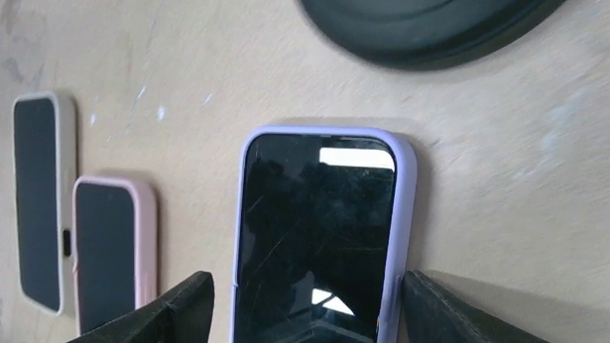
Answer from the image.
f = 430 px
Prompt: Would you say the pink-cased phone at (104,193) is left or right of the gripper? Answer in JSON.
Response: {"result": "left"}

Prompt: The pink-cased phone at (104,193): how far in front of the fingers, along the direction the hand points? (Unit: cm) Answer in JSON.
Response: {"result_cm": 8.9}

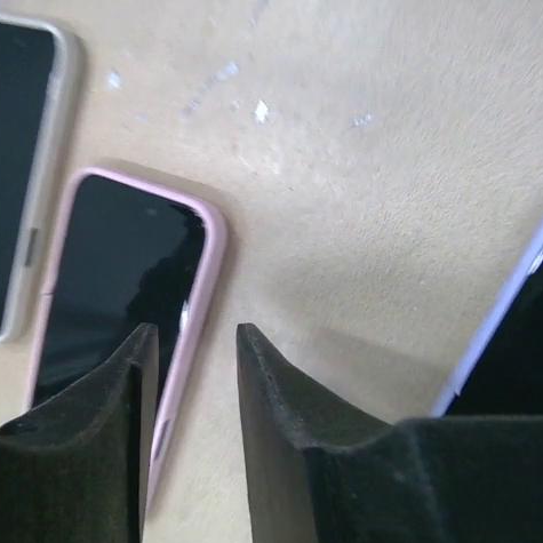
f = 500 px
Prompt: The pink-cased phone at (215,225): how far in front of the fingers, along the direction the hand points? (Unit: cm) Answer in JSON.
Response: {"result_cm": 4.9}

